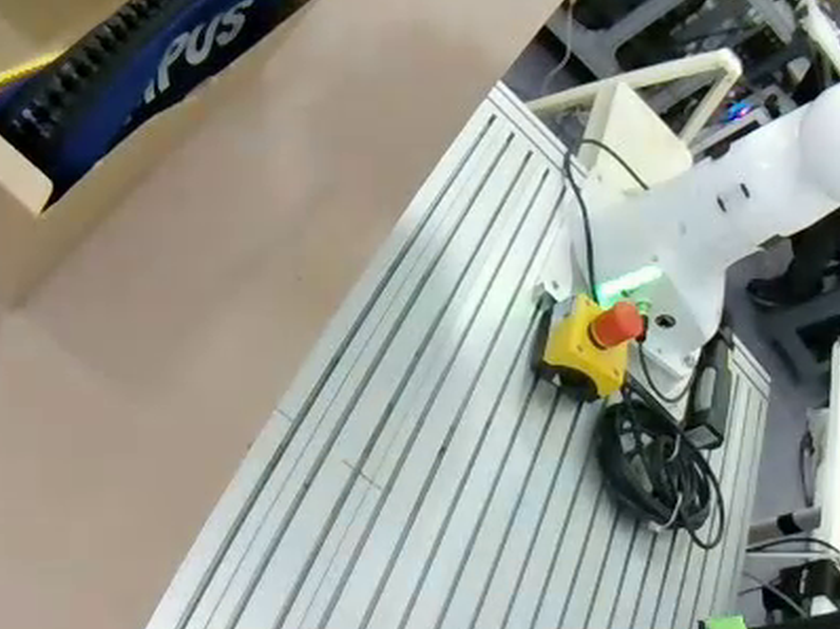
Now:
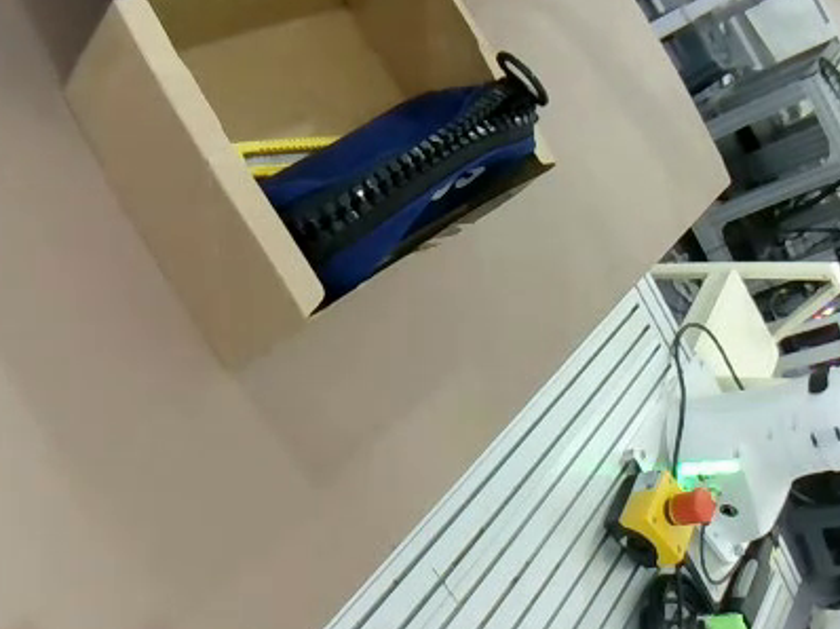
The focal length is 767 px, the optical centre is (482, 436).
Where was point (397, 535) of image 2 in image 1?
[250, 428]
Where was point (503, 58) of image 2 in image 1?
out of view
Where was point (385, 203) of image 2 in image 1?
[101, 72]
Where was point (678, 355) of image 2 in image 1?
[572, 175]
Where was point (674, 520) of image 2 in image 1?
[602, 343]
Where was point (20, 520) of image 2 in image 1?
out of view
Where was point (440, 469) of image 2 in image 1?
[284, 345]
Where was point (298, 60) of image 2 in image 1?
out of view
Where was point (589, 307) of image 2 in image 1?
[430, 136]
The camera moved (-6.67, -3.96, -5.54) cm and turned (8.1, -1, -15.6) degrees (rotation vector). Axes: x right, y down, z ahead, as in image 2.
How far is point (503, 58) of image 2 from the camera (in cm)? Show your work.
Same point in image 1: out of view, so can't triangulate
Depth: about 40.5 cm
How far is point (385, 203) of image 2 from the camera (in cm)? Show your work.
Same point in image 1: (101, 72)
Lens distortion: too large to triangulate
Depth: about 35.0 cm
